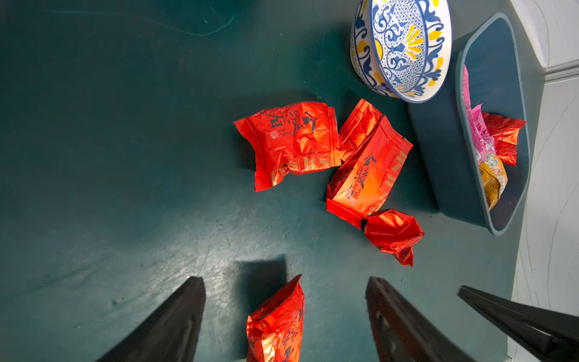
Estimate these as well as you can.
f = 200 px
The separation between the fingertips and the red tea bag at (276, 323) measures 75 millimetres.
